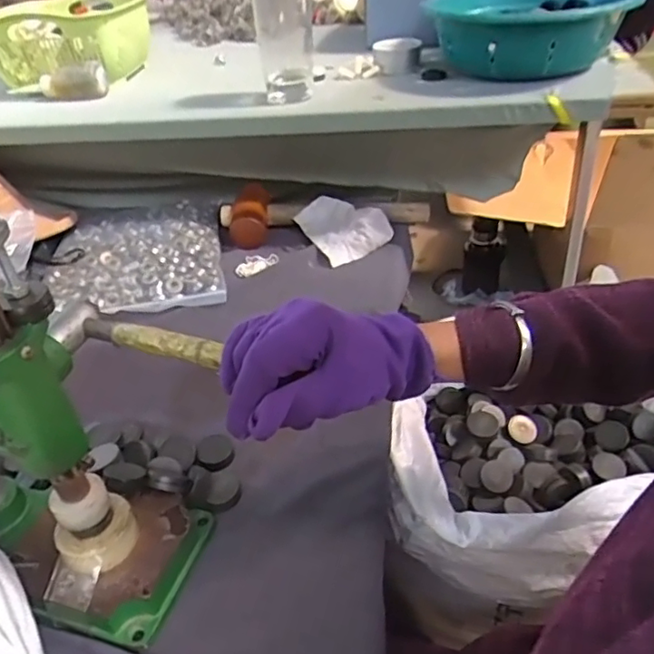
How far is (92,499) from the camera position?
0.423 meters

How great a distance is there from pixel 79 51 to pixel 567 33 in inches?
26.67

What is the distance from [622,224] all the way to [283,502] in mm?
824

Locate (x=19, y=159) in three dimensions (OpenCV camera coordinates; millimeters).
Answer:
(-477, -260, 934)

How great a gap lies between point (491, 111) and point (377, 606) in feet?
1.821

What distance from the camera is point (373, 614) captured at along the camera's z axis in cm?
42.8

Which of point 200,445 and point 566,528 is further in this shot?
point 200,445

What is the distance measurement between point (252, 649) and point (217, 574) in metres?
0.067

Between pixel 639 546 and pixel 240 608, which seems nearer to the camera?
pixel 639 546

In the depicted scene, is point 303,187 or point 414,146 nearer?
point 414,146

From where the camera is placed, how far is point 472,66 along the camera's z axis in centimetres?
75.4

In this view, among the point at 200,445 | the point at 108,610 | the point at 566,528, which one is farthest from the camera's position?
the point at 200,445

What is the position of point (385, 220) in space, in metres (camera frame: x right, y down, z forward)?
(0.079, -0.145, 0.828)

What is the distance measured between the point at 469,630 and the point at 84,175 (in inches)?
33.94

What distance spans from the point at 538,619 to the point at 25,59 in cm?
101.0

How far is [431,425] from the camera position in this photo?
2.377 ft

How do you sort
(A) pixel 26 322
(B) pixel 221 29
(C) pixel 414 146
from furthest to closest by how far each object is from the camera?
(B) pixel 221 29, (C) pixel 414 146, (A) pixel 26 322

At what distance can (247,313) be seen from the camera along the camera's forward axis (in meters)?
0.746

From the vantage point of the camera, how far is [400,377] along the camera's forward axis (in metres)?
0.379

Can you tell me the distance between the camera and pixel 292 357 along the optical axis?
0.343 metres

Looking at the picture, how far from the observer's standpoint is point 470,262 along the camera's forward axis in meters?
1.584

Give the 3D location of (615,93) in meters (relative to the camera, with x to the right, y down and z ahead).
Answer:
(0.325, -0.263, 0.690)

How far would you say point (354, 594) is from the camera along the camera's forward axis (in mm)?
441
